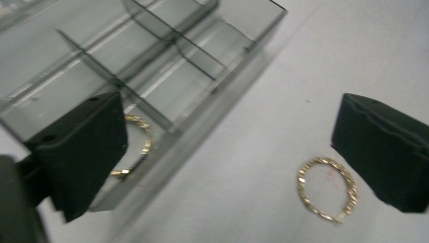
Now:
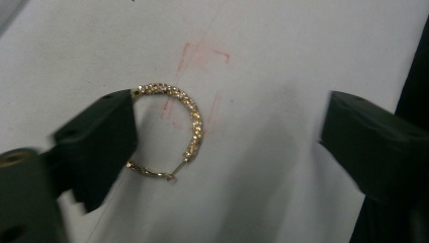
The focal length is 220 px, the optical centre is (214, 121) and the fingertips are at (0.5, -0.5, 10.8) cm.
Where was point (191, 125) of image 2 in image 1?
[346, 189]
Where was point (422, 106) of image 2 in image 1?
out of view
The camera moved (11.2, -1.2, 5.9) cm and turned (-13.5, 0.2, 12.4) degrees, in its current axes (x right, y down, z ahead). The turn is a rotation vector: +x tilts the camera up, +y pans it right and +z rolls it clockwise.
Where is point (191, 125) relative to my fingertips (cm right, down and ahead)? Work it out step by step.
Match in image 1: (346, 189)
Lens distortion: small
With the camera's turn undone = (346, 189) rotated by (13.5, -0.2, -12.4) degrees = (347, 107)
Disparity in x = 347 - 191 = 156 px
Pixels from centre = 347 - 214 = 133 px
Depth = (focal length * move right - pixels from centre * move ahead) / disparity = (220 * 11.2 - 133 * 5.9) / 156 = (2464 - 784.7) / 156 = 1679.3 / 156 = 10.8 cm
Right of the camera = (x - centre x) * depth / focal length = (191 - 214) * 10.8 / 220 = -1.1 cm
Down from the camera = (y - centre y) * depth / focal length = (125 - 121) * 10.8 / 220 = 0.2 cm
From the fingertips = (right, down, depth) - fingertips = (-1.1, 0.2, 10.8) - (0.5, -0.5, 10.8) = (-1.6, 0.7, 0.0) cm
If I closed now, would that point be between the fingertips? yes
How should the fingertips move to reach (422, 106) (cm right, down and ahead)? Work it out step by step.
Match in image 1: out of view, so can't triangulate
Estimated depth ~ 11.4 cm
Right of the camera = (x - centre x) * depth / focal length = (422 - 214) * 11.4 / 220 = 10.8 cm
Down from the camera = (y - centre y) * depth / focal length = (106 - 121) * 11.4 / 220 = -0.8 cm
From the fingertips = (right, down, depth) - fingertips = (10.8, -0.8, 11.4) - (0.5, -0.5, 10.8) = (10.3, -0.3, 0.6) cm
If I closed now, would that point be between the fingertips? no
